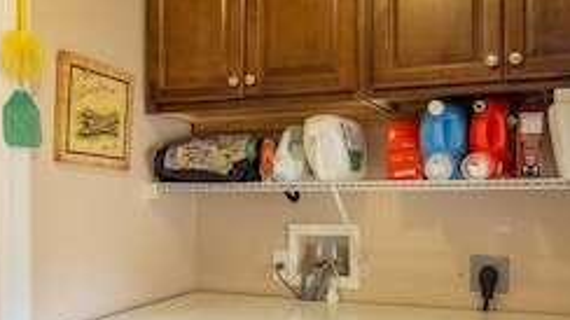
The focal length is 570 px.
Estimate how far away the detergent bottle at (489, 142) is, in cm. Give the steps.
Opposite edges: (493, 97), (493, 177)
Actual span ≈ 22.7 cm
Apparent span = 177 - 97 = 80 px
Distance = focal length · actual span / apparent span = 570 · 22.7 / 80 = 161.7 cm
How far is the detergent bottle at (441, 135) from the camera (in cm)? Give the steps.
Opposite edges: (442, 99), (442, 181)
Actual span ≈ 23.4 cm
Apparent span = 181 - 99 = 82 px
Distance = focal length · actual span / apparent span = 570 · 23.4 / 82 = 162.7 cm
